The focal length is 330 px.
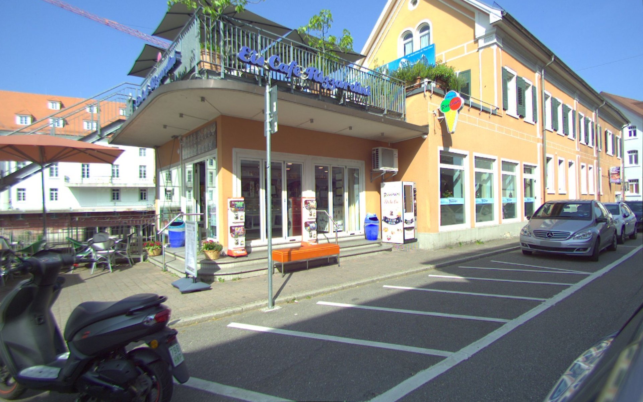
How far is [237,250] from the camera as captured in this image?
7129 mm

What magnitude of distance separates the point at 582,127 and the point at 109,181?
186ft

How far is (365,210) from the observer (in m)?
10.3

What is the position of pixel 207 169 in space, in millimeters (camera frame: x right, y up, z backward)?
(-2695, 651, -8134)

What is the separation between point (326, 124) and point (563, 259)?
23.2 feet

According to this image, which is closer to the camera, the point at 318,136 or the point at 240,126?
the point at 240,126

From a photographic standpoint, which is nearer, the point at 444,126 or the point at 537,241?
the point at 537,241

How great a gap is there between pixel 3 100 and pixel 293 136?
207 feet

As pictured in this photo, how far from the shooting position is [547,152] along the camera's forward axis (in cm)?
1647

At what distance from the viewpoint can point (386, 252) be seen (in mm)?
9366

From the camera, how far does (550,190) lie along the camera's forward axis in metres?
17.0

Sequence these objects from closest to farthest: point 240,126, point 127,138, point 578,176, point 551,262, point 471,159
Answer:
point 240,126 < point 551,262 < point 127,138 < point 471,159 < point 578,176

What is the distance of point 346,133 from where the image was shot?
9805 millimetres

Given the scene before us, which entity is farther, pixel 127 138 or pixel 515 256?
pixel 127 138

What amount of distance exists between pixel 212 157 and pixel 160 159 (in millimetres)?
4449

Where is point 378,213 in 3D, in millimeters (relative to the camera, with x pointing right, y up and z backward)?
(1963, -500, -10688)

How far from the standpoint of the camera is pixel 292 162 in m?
8.56

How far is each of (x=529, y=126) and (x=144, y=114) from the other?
15.9 meters

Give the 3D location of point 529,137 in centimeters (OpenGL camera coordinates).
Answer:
(986, 266, -1543)

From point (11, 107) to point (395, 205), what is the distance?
207 ft

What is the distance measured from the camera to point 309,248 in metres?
7.16

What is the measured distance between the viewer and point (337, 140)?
9.57 m

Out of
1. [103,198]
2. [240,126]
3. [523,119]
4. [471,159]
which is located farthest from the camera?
[103,198]
